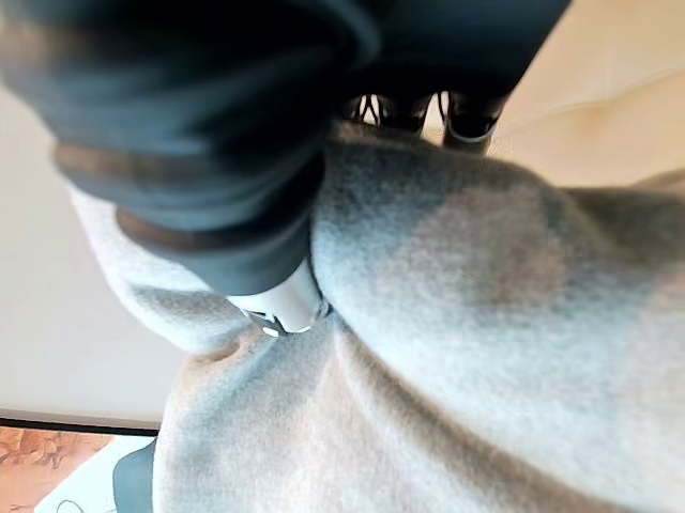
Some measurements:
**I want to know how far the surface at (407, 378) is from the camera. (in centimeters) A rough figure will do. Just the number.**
10

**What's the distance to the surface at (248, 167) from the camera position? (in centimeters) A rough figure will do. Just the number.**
6

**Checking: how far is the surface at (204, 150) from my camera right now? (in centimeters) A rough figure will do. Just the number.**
6

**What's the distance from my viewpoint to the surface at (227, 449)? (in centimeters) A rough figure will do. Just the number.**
13

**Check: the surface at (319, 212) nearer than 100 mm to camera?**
Yes

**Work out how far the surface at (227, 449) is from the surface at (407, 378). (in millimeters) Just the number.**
78

